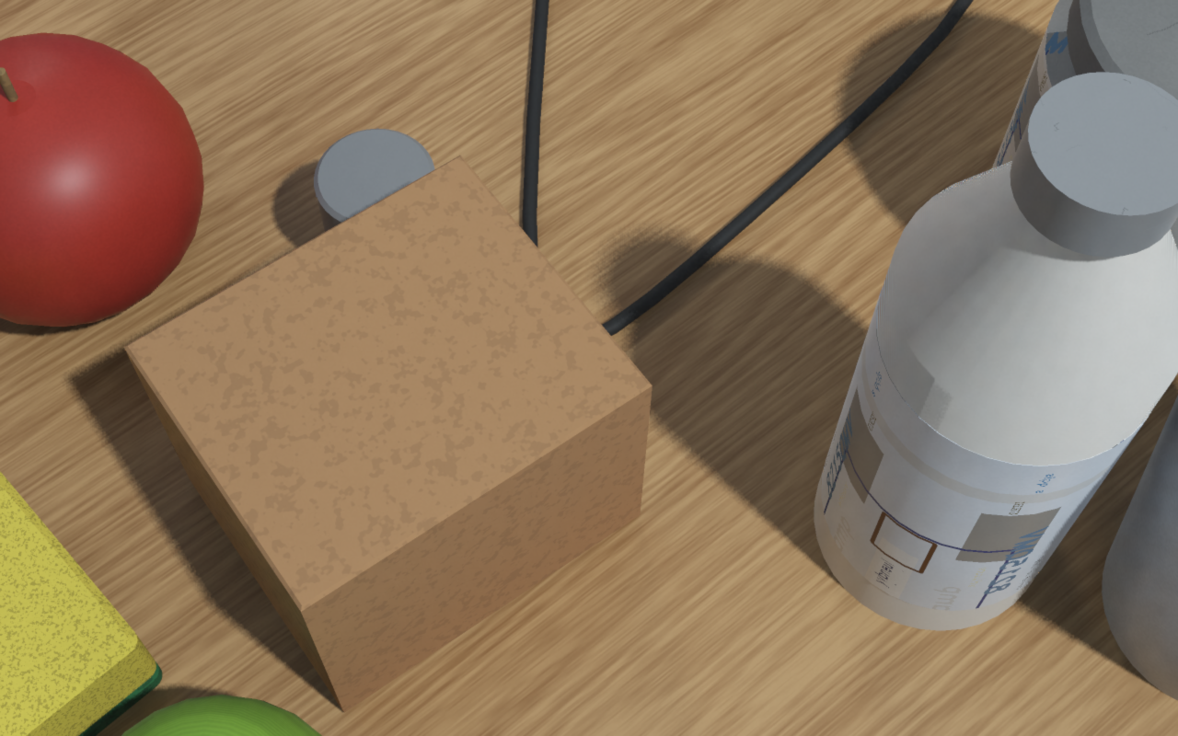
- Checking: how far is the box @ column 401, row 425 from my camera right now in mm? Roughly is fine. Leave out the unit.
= 354
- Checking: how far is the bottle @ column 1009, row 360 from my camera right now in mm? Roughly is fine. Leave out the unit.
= 303
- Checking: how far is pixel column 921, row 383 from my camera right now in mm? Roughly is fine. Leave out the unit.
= 319
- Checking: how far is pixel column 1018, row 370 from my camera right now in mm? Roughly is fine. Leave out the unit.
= 303
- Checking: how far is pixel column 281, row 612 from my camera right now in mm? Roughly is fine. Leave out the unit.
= 396
